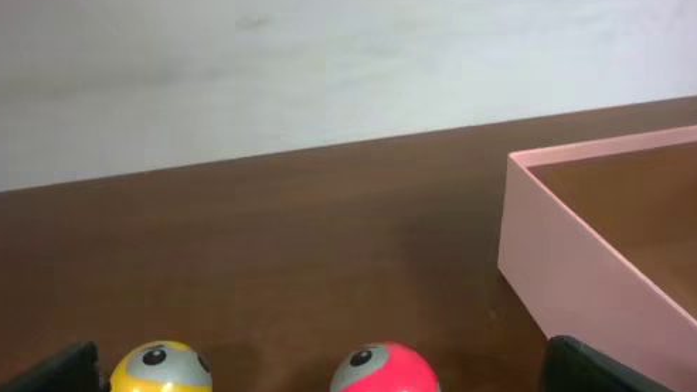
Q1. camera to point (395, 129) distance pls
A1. About 63.6 centimeters.

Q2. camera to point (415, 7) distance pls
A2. About 56.5 centimeters.

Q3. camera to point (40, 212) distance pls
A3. About 53.7 centimeters.

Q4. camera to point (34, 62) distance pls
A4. About 53.5 centimeters.

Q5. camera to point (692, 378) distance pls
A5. About 19.7 centimeters.

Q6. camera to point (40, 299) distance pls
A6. About 39.5 centimeters.

